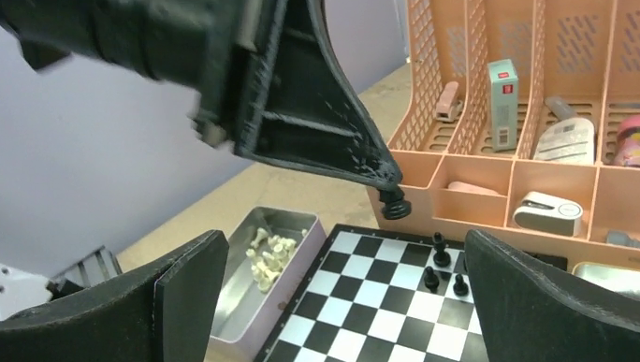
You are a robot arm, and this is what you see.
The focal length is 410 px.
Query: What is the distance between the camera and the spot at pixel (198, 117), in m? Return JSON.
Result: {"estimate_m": 0.181}
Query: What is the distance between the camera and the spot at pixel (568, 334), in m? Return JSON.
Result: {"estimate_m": 0.076}
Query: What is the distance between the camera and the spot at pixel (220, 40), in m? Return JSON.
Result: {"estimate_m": 0.176}
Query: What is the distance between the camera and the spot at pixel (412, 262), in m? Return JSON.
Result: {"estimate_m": 0.458}
